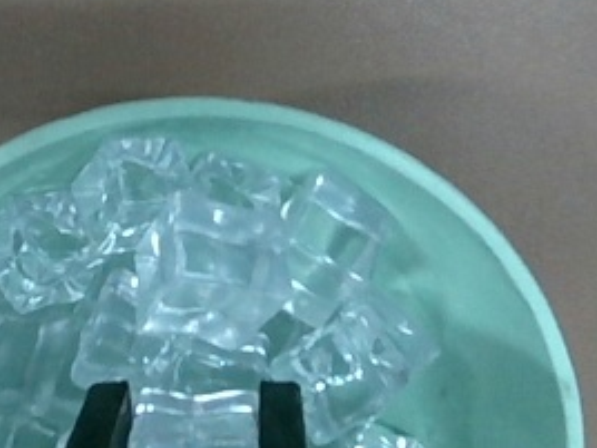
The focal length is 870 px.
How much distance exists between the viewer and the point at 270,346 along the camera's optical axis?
0.590 feet

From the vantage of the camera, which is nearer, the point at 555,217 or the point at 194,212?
the point at 194,212

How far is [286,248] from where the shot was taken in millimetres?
177

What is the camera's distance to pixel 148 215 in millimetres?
170

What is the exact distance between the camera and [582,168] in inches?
7.85

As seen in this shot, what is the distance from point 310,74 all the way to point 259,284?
0.049 metres

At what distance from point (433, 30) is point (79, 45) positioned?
0.258 ft

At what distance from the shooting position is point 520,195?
201mm

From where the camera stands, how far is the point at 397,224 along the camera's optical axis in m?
0.182

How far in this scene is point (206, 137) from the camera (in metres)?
0.166

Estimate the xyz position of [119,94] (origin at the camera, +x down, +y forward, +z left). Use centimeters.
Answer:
(-2.9, 19.1, 4.0)

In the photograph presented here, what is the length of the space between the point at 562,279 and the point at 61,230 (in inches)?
4.53

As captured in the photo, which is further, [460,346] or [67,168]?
[460,346]

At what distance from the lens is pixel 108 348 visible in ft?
0.577

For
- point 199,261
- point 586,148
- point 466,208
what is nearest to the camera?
point 466,208

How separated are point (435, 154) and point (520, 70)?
2.7 cm

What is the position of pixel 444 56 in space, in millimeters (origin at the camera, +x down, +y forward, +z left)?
(-37, 191, -32)

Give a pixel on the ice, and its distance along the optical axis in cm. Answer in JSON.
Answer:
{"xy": [177, 304], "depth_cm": 17.3}
